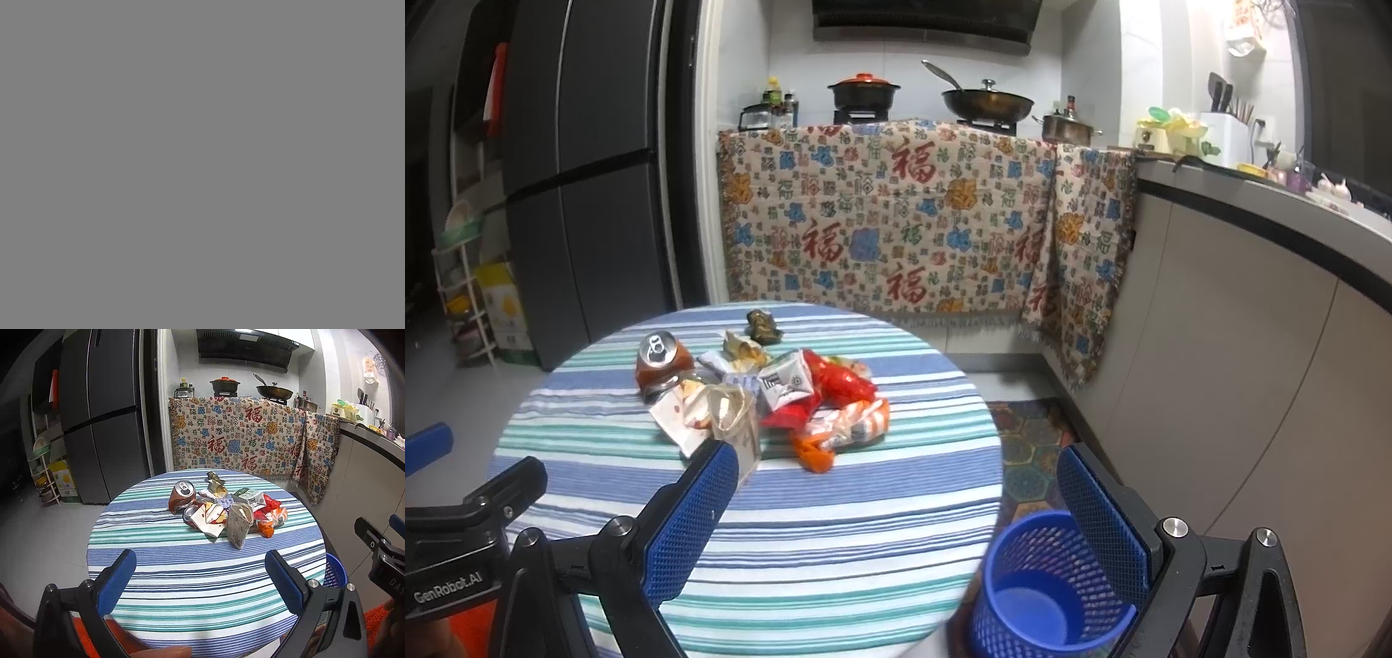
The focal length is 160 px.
Ranking the spot at (254, 492) and the patterned cloth located at (240, 435) by distance from the camera, which comes out farther? patterned cloth located at (240, 435)
How far away does the white carton located at (249, 497) sit from the point where this was shot? I need it in centimetres. 33.8
Any idea how far the white carton located at (249, 497) is from the patterned cloth located at (240, 435)? I need it in centimetres. 73.4
Of the spot at (280, 622) and the grey fridge located at (101, 417), which sits deeper in the scene? grey fridge located at (101, 417)
Which sits further from the lens, the crushed red can located at (181, 496) or the beige paper carton located at (239, 525)? crushed red can
The spot at (88, 462): how much farther than the spot at (286, 517)? I need it in centimetres. 66.8
Is it the spot at (165, 438) or the round striped table located at (177, 572) that's farther from the camera? spot at (165, 438)
Find the depth of the spot at (323, 567). I need it in centimetres. 24.2
